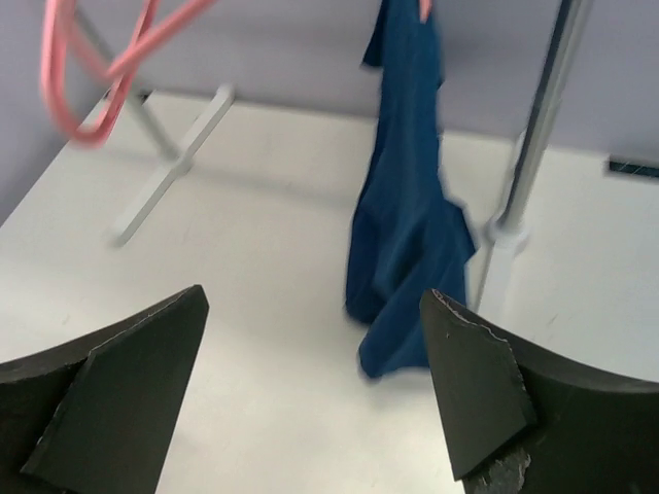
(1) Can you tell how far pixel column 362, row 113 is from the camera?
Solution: Maybe 73.6 centimetres.
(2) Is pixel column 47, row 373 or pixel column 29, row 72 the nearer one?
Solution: Pixel column 47, row 373 is nearer the lens.
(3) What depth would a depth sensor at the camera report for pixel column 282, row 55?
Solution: Pixel column 282, row 55 sits about 68.3 centimetres away.
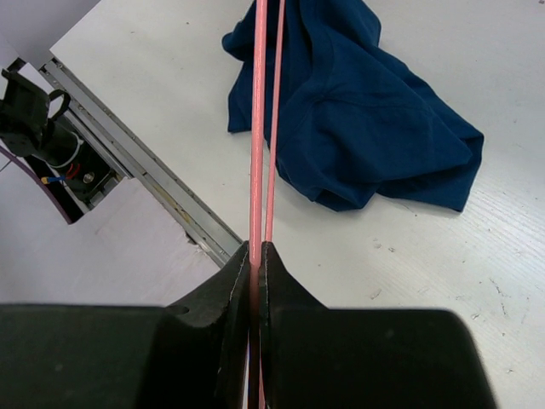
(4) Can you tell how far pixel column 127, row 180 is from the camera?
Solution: Maybe 50.6 centimetres.
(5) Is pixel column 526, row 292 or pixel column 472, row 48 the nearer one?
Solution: Pixel column 526, row 292 is nearer the lens.
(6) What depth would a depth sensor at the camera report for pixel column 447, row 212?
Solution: Pixel column 447, row 212 sits about 36.5 centimetres away.
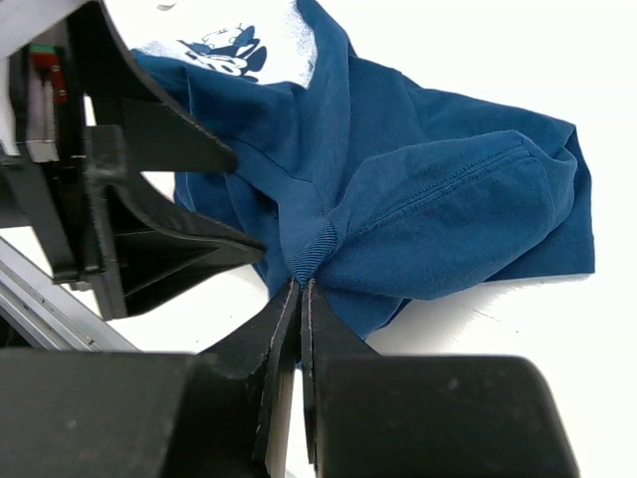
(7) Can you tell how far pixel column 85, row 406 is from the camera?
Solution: Maybe 3.2 centimetres.
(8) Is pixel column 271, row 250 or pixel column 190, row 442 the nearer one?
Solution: Pixel column 190, row 442 is nearer the lens.
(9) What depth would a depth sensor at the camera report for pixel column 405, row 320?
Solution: Pixel column 405, row 320 sits about 27.1 centimetres away.
